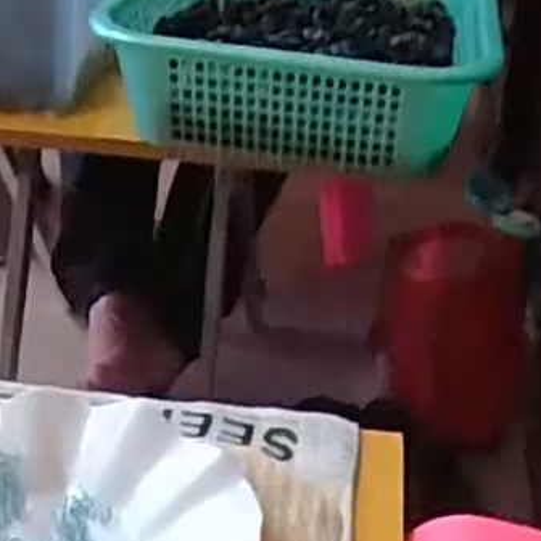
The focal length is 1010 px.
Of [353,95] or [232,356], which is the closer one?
[353,95]

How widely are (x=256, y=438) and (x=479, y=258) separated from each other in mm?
850

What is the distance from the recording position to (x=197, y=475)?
17.52 inches

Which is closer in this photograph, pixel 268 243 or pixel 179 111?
pixel 179 111

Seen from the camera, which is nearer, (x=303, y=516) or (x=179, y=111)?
(x=303, y=516)

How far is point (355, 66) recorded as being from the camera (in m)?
0.684

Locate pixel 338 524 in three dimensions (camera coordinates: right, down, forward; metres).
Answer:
(0.030, 0.109, 0.445)

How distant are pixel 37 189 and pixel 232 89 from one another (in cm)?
56.2

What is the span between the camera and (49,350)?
1371 millimetres

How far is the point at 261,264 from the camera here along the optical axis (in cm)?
135.2

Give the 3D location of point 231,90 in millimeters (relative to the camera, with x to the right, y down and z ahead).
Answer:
(-28, -129, 718)

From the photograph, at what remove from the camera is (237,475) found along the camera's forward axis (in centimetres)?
44.0

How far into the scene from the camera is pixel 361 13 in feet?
3.143

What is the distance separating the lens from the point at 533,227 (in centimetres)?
132.9

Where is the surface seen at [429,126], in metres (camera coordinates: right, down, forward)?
(0.113, -0.102, 0.707)

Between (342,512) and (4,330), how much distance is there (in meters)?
1.067

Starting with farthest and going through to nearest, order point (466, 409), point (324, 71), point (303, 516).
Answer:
point (466, 409)
point (324, 71)
point (303, 516)

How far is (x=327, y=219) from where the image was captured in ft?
4.446

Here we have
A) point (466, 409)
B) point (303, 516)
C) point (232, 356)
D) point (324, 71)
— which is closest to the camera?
point (303, 516)

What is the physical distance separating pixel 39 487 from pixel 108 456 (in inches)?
1.26

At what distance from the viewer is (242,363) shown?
4.349 feet

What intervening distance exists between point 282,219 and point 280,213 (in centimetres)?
1.2

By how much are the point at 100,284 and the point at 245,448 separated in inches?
33.51
